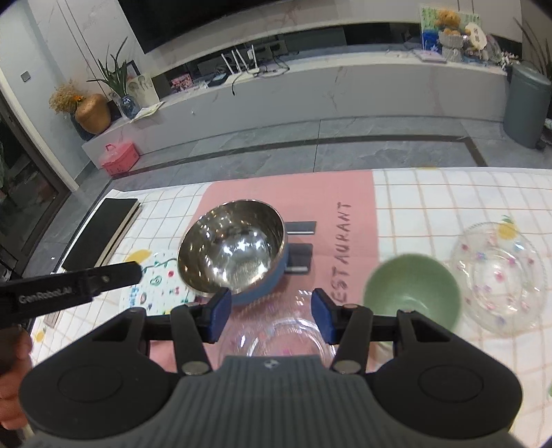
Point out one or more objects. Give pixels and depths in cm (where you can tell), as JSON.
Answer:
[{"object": "green bowl", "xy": [412, 288], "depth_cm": 23.1}, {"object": "black book", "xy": [100, 231], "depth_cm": 46.9}, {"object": "clear glass bowl", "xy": [276, 334]}, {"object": "white patterned plate", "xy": [162, 283], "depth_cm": 35.5}, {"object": "clear dotted glass plate", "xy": [500, 276]}]

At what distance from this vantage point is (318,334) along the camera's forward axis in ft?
0.839

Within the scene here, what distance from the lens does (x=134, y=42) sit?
1.207 metres

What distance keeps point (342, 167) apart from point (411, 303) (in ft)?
2.847

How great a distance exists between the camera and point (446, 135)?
975 mm

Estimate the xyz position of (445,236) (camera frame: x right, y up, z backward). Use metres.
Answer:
(0.221, -0.005, -0.276)

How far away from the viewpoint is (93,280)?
12.1cm

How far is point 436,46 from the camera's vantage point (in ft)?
3.012

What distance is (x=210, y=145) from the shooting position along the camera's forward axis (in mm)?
1483

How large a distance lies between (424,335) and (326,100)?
1.366 m

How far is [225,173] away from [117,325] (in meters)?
1.224

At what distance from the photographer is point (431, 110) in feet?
3.493

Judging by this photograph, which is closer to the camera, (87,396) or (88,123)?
(87,396)

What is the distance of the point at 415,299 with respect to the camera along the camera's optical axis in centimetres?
23.1

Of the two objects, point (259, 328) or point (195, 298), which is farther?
point (195, 298)

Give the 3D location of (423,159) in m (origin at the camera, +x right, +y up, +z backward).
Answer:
(0.631, 0.307, -0.920)

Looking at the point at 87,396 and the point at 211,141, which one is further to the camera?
the point at 211,141

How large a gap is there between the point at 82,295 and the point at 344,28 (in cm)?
161.8
